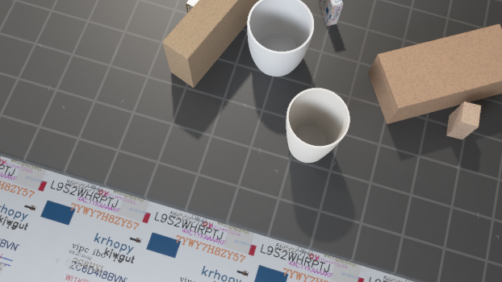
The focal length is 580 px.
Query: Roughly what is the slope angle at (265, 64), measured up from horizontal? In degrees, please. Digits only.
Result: 84
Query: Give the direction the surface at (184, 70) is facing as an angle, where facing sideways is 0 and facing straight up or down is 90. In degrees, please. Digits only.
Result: 0
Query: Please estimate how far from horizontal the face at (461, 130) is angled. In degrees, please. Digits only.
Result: 90
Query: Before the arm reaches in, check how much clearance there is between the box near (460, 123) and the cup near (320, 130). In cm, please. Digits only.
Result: 15.5
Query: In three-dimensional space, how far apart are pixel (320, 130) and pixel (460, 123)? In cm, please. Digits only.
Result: 18.0
